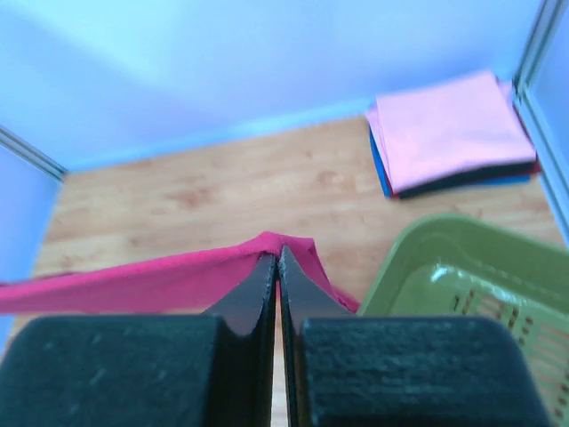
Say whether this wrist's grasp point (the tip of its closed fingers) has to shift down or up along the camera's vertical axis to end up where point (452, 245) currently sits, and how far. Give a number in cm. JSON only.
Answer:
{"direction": "down", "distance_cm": 2.7}

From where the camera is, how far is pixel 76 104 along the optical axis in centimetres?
77.7

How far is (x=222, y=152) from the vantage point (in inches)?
32.53

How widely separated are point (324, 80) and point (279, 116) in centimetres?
14.0

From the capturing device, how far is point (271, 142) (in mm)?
796

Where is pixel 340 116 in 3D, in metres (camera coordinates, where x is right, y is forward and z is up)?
(0.133, 0.772, 0.213)

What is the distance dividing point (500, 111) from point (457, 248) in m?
0.29

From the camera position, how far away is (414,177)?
0.59 meters

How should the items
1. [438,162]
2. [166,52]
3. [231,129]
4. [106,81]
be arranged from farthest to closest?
[231,129]
[106,81]
[166,52]
[438,162]

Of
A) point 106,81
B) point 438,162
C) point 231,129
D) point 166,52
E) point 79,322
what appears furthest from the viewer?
point 231,129

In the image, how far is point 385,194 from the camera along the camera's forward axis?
64.9 centimetres

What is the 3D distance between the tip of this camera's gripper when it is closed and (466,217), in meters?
0.36

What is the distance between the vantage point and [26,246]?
886mm

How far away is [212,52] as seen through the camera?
65.9 cm

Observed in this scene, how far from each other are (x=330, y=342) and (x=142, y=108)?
856 millimetres

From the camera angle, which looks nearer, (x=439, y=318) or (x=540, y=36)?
(x=439, y=318)

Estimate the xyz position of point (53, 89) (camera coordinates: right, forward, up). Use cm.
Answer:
(-49.3, 73.9, 26.6)

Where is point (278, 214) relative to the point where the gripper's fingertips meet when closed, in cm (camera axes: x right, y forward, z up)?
(-0.3, 55.2, 1.5)

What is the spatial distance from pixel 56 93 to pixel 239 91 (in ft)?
1.33

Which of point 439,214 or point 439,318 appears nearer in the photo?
point 439,318

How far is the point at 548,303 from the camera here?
473 millimetres

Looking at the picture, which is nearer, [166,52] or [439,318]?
[439,318]

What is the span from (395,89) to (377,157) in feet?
0.56

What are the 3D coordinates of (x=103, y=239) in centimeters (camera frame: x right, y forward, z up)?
(-41.9, 81.0, -6.6)

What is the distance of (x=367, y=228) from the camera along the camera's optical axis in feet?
2.07

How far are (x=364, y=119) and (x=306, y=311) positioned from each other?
723 millimetres

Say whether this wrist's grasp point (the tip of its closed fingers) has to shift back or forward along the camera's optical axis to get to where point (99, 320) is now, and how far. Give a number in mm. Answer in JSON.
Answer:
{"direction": "back", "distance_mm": 114}
